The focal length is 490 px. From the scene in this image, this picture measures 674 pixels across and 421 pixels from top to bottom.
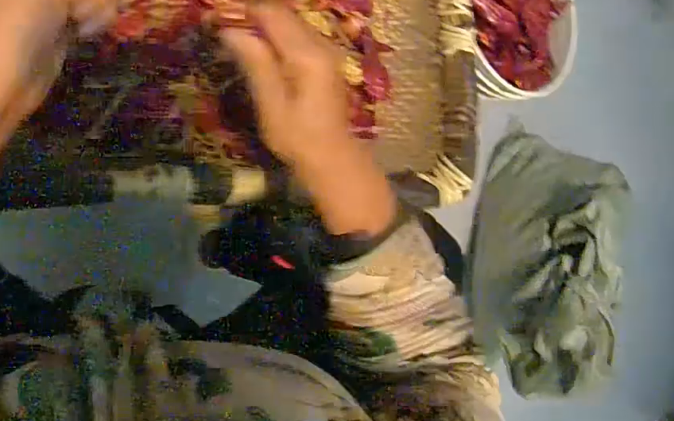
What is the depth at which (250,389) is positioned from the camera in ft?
0.840

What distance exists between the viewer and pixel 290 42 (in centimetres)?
29.7

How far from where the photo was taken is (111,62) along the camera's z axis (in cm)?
37.6

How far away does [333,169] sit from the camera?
12.60 inches

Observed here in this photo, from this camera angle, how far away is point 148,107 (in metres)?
0.402

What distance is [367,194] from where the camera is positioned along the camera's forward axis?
33.7 centimetres

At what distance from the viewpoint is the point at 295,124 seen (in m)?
0.306
